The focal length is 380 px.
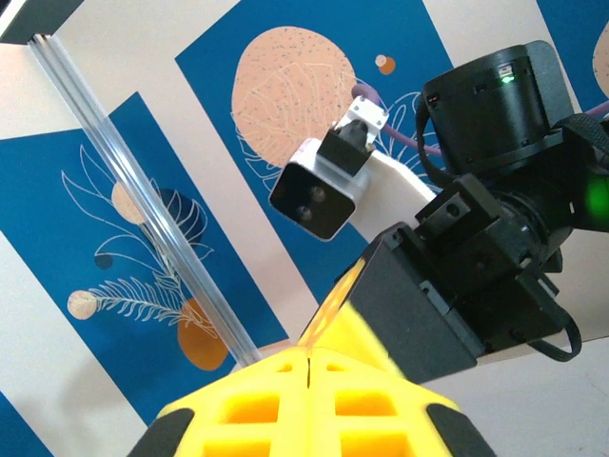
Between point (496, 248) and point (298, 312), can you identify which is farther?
point (298, 312)

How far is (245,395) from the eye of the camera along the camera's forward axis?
7.1cm

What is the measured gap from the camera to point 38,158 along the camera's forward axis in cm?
67.5

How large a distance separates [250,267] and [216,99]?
0.35m

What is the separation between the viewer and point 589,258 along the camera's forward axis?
59.5 cm

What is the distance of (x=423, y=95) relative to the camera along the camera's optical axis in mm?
222

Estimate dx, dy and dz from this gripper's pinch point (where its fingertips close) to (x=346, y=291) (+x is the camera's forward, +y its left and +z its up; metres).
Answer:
(0.050, -0.014, 0.010)

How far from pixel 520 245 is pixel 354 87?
0.49 m

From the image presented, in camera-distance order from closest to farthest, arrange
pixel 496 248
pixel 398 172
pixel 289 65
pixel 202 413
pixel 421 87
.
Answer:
pixel 202 413 < pixel 496 248 < pixel 398 172 < pixel 421 87 < pixel 289 65

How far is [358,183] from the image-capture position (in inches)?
7.24

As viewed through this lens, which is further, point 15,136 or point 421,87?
point 15,136

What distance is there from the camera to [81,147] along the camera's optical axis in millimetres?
759

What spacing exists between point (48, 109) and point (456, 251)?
2.769 ft

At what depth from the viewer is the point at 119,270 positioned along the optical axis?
72.1cm

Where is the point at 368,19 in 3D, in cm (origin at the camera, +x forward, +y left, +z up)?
(57.9, -9.9, 32.5)

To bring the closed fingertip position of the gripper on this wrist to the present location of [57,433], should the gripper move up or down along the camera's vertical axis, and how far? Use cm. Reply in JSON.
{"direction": "down", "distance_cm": 26.2}

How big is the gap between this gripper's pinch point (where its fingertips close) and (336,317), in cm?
3.9

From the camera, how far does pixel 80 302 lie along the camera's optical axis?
63.4 centimetres

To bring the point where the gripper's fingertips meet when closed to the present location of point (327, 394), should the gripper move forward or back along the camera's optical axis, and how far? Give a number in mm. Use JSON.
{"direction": "back", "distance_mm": 25}

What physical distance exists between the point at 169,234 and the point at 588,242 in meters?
0.79

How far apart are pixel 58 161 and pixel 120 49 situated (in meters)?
0.25

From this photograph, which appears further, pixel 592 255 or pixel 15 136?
pixel 15 136

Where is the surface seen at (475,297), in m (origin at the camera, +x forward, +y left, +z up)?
(0.152, -0.070, -0.028)

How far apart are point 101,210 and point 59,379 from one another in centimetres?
31.9

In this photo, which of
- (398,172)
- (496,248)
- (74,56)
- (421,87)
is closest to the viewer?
(496,248)

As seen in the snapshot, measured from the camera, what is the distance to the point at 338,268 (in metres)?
0.75

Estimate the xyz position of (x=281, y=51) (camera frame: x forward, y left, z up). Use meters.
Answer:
(0.639, 0.041, 0.302)
